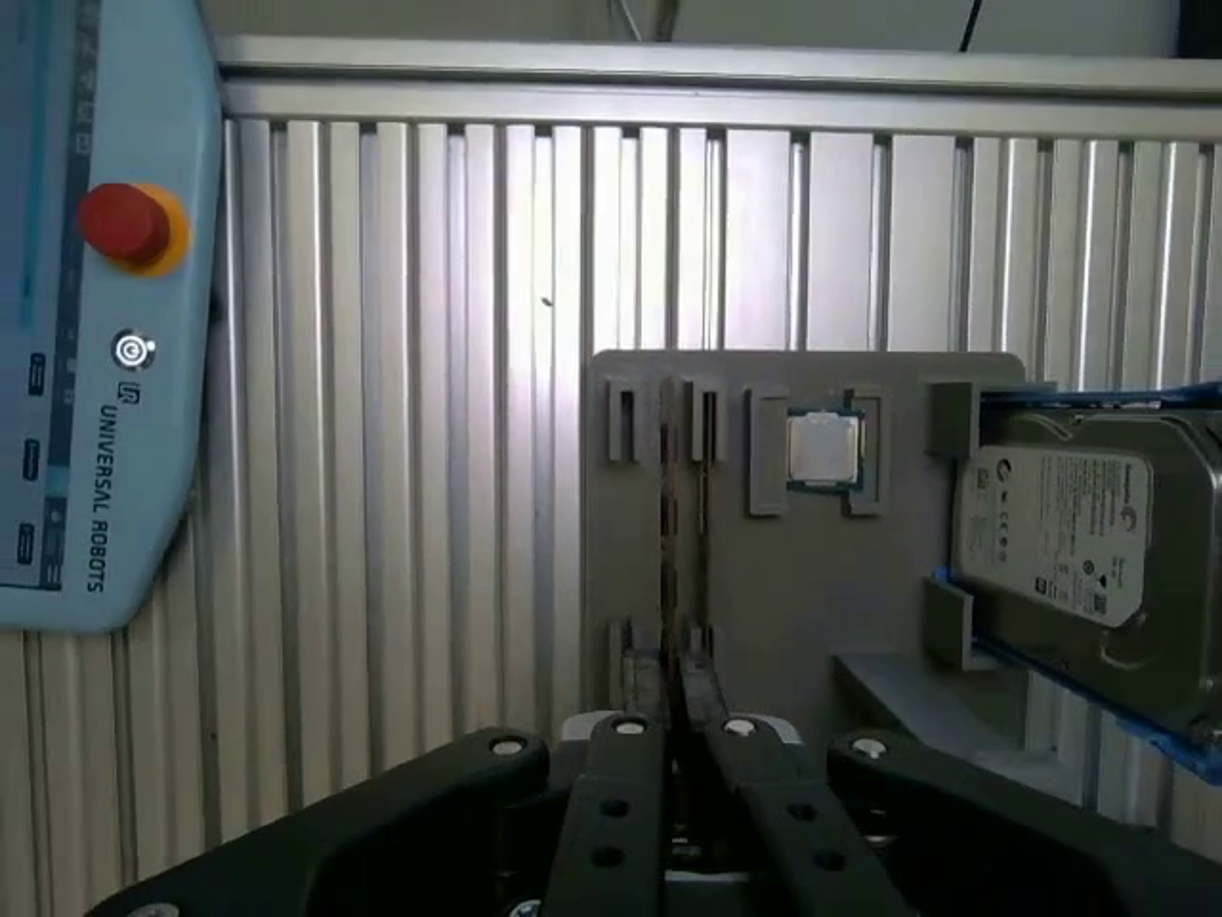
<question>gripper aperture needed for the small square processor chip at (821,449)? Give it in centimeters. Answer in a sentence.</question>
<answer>For the small square processor chip at (821,449), the width is 3.1 centimeters.</answer>
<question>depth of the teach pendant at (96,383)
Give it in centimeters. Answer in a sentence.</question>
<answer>The teach pendant at (96,383) has a depth from the camera of 31.2 centimeters.</answer>
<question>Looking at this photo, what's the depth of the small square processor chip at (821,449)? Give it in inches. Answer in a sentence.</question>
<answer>The small square processor chip at (821,449) lies at roughly 13.5 inches from the camera.</answer>
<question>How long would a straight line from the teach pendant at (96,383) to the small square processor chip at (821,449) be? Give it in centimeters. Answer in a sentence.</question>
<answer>Measured point to point, the teach pendant at (96,383) and the small square processor chip at (821,449) are 31.4 centimeters apart.</answer>
